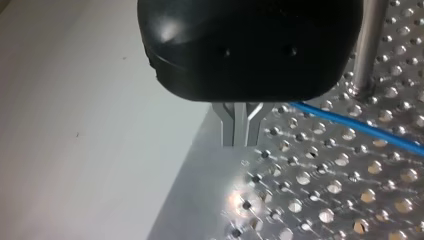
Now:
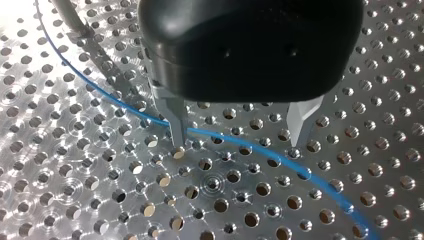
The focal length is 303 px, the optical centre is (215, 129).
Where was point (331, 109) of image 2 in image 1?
out of view
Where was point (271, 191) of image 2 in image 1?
out of view
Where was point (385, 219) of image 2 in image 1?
out of view
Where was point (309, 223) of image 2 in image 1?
out of view
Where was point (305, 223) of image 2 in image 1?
out of view
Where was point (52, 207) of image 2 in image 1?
out of view
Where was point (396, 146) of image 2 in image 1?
out of view
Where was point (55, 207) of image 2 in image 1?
out of view
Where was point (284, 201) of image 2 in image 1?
out of view
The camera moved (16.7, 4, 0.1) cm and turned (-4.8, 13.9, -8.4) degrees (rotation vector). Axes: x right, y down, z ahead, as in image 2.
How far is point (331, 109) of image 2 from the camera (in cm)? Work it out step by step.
Match in image 1: out of view, so can't triangulate
Estimated depth ≈ 21.1 cm
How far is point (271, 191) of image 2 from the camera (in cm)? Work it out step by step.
Match in image 1: out of view, so can't triangulate
Estimated depth ≈ 18.9 cm
